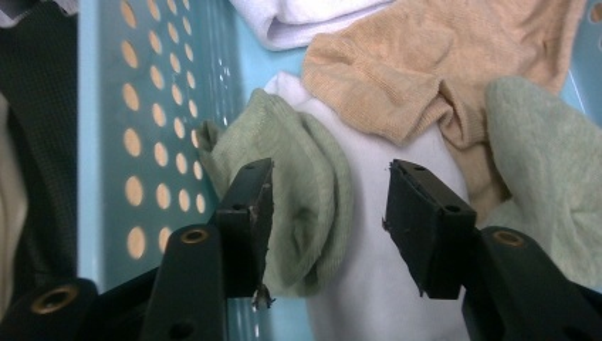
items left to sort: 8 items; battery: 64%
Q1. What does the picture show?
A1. Black gripper jaws reach over green, white and tan pieces of fabric in a light blue basket with round holes in its side.

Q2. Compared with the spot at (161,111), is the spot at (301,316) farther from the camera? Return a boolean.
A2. True

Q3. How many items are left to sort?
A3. 8 items

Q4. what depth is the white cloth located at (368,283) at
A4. Around 12.2cm.

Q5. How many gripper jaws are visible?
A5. Two jaws

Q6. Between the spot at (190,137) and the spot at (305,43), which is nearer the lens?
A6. The spot at (190,137).

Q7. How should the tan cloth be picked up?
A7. Pinch a raised fold gently and lift it slowly so it doesn't drag the other fabric along.

